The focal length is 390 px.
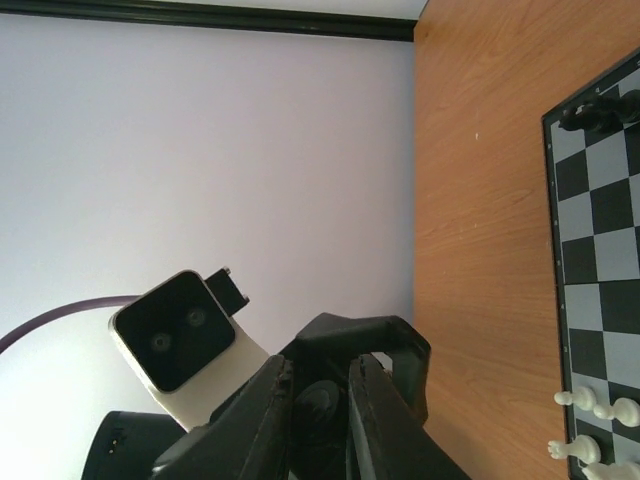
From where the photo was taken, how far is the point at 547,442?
328mm

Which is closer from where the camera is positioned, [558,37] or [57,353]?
[558,37]

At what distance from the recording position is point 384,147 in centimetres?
74.6

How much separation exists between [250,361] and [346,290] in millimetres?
535

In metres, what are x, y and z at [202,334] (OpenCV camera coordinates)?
(-0.052, 0.043, 0.175)

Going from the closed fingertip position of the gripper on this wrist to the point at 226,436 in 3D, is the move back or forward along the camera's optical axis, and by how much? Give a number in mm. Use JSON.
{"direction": "back", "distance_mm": 40}

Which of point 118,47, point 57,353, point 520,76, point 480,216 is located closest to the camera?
point 520,76

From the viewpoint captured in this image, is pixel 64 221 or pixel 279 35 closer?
pixel 64 221

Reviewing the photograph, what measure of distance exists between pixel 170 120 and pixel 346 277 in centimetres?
43.4

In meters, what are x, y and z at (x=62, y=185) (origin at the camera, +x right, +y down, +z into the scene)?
(-0.456, -0.093, 0.688)

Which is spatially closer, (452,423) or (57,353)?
(452,423)

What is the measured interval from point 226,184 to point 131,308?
57.4cm

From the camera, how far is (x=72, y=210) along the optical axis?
685mm

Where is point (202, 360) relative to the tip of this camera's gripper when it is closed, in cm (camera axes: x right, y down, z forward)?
(-5.3, 2.1, 7.6)

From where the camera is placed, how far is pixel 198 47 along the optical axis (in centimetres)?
73.7

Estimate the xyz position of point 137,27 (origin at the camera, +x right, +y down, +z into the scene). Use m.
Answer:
(-0.343, -0.397, 0.730)

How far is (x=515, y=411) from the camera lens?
1.223ft

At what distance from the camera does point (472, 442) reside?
0.453 meters

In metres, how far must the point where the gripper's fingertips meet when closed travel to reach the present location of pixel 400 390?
0.057

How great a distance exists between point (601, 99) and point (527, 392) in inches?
10.16

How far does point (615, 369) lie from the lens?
24.6 cm

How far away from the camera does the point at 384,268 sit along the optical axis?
0.721m

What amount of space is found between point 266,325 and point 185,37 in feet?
1.841

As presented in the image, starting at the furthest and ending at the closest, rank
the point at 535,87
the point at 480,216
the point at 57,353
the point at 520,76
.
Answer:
the point at 57,353 → the point at 480,216 → the point at 520,76 → the point at 535,87

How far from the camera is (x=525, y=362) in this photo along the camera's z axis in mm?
362

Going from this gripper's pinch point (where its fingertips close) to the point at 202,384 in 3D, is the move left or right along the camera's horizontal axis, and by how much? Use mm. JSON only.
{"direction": "left", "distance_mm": 52}

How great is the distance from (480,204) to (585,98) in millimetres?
187
